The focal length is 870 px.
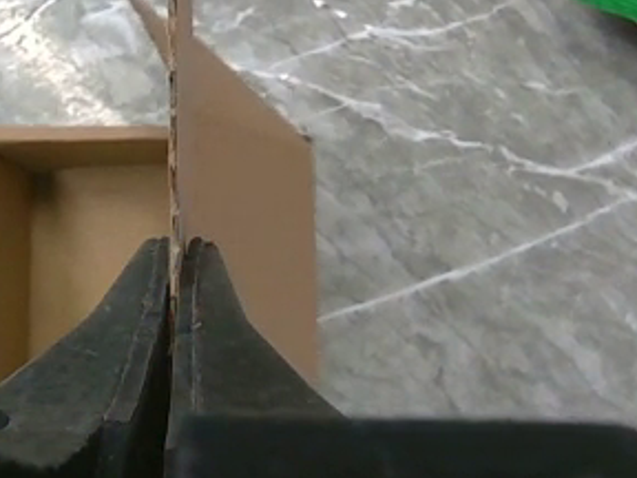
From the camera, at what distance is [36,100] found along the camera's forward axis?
0.33 metres

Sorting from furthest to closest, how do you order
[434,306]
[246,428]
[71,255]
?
[434,306] → [71,255] → [246,428]

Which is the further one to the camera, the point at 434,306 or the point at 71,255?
the point at 434,306

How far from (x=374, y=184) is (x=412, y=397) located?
86 millimetres

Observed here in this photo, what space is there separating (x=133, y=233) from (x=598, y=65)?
215 millimetres

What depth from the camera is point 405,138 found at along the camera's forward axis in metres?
0.37

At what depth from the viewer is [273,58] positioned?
0.36 metres

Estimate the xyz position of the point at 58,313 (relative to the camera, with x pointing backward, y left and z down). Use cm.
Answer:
(-32.5, 9.9, 2.8)

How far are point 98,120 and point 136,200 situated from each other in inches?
1.58

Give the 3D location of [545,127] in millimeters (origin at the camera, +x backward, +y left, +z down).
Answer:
(-383, -96, -48)

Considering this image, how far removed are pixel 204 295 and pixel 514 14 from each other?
0.998ft

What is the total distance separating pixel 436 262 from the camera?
1.209ft

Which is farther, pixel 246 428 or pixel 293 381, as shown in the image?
pixel 293 381

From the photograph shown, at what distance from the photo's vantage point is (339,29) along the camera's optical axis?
14.33 inches

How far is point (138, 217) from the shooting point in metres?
0.33

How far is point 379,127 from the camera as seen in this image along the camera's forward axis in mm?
366

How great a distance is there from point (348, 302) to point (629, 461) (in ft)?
1.06

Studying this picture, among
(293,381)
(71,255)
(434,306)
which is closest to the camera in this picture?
(293,381)

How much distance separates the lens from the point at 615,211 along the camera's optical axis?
0.39 metres

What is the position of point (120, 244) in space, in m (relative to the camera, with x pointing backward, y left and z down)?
(-0.325, 0.075, 0.002)

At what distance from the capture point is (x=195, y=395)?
84mm

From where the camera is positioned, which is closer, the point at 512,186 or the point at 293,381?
the point at 293,381

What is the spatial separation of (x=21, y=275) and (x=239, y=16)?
137 mm
